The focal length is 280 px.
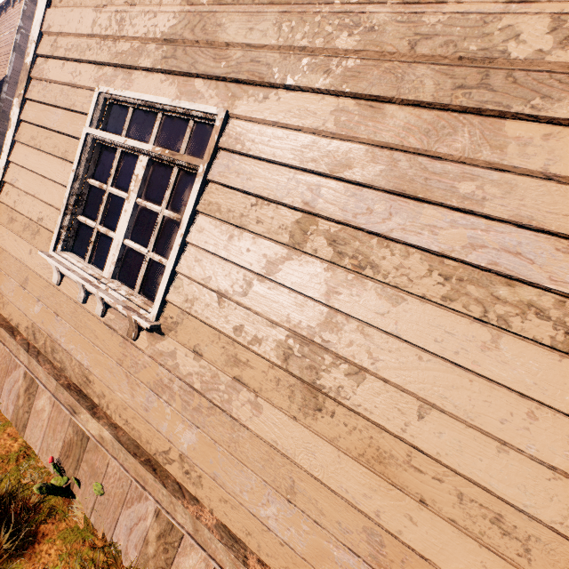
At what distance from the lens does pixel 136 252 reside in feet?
15.0

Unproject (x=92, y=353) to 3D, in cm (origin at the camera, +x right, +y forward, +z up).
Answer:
(-154, 228, -55)

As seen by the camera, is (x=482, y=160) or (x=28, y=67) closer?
(x=482, y=160)

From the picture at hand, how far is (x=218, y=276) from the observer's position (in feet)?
5.90

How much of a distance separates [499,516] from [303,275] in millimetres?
1334

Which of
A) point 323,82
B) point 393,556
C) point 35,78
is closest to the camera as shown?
point 393,556

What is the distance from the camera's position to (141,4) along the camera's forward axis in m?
2.22

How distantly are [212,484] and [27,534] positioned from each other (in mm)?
1634

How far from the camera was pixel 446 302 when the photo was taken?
1271 millimetres

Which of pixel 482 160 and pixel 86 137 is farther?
pixel 86 137

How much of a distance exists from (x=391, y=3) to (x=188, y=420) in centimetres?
261

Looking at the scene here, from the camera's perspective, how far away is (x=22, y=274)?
2.75m

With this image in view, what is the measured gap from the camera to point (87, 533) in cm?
226

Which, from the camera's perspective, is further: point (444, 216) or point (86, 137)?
point (86, 137)

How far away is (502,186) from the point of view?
1215 mm

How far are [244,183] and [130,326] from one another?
130 cm

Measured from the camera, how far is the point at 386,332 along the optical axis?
4.50 ft

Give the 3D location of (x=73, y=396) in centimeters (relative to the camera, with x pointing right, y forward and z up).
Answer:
(-163, 220, -86)

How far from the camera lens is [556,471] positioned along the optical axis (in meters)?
1.11

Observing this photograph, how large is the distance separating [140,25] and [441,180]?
2.52 meters

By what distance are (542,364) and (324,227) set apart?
3.63 feet

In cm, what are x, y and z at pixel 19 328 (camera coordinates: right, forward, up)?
(-254, 272, -42)

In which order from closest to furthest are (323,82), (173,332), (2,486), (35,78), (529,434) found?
(529,434), (323,82), (173,332), (2,486), (35,78)
